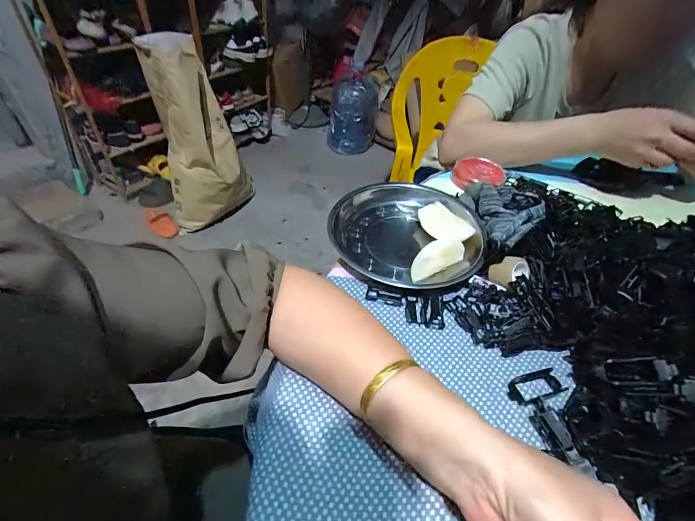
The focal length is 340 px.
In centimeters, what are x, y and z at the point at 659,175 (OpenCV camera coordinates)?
(56.5, -15.3, 61.5)

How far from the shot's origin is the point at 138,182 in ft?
5.88

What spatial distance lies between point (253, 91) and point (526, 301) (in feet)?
7.50

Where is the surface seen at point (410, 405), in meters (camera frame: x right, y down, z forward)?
(0.039, 0.090, 0.210)

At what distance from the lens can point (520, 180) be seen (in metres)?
0.54

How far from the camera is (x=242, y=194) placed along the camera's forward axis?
1593mm

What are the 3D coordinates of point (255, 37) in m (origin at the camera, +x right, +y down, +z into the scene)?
(-0.572, -1.387, 2.109)

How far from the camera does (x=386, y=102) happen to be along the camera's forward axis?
2620 millimetres

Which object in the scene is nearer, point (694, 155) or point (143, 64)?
point (694, 155)

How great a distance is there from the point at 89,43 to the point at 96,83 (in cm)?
13.6

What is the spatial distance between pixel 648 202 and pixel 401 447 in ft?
2.05

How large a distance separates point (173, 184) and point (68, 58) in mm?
559

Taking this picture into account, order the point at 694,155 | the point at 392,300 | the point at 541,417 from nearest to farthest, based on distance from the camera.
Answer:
the point at 541,417 < the point at 392,300 < the point at 694,155

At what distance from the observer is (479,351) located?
1.075 ft

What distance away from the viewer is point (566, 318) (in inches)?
12.90

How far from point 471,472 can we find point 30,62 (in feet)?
6.83

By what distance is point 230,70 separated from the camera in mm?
2089

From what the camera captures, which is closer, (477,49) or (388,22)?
(477,49)

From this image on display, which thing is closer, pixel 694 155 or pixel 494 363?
pixel 494 363

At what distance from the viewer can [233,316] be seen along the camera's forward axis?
24.9cm

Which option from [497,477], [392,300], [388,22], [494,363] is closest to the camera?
[497,477]

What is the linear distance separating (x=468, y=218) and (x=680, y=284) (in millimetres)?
205

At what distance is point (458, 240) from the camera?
401 mm
